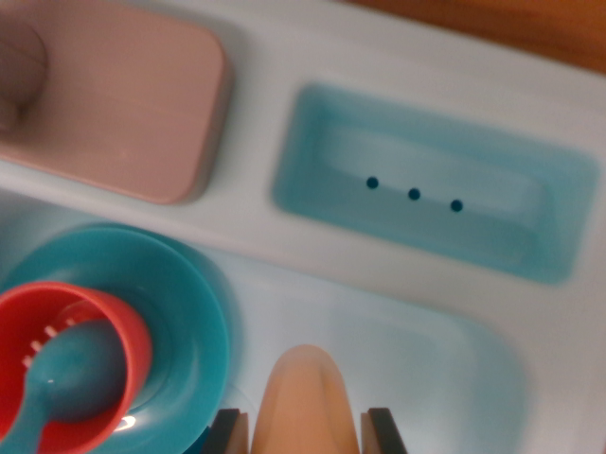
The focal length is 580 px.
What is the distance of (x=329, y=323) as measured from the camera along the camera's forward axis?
23.6 centimetres

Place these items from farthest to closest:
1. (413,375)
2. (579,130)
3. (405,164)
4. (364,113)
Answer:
(413,375) → (405,164) → (364,113) → (579,130)

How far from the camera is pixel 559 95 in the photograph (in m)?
0.17

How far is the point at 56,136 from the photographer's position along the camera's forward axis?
0.524 feet

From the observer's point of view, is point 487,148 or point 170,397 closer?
point 487,148

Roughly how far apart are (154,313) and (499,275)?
0.437 ft

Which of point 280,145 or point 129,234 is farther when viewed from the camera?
point 129,234

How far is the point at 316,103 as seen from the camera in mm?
187

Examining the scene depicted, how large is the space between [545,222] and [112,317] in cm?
14.9

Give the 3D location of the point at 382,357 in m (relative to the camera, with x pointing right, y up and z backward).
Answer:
(0.031, -0.051, -0.235)

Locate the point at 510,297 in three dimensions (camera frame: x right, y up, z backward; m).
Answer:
(0.060, -0.019, -0.171)

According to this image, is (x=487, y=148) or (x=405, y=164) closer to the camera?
(x=487, y=148)

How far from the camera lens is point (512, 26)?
26.6 cm

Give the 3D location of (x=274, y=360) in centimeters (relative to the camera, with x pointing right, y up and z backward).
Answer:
(-1.3, -5.3, -23.7)

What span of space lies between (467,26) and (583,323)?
156 millimetres

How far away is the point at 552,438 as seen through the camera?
0.17m

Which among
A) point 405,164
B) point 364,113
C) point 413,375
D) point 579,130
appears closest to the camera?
point 579,130

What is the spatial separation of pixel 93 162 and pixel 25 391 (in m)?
0.09

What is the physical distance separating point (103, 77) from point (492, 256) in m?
0.14

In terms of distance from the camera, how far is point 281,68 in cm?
17.3

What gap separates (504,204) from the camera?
211 mm

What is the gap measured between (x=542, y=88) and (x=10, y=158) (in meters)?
0.15

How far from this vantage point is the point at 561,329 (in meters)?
0.17
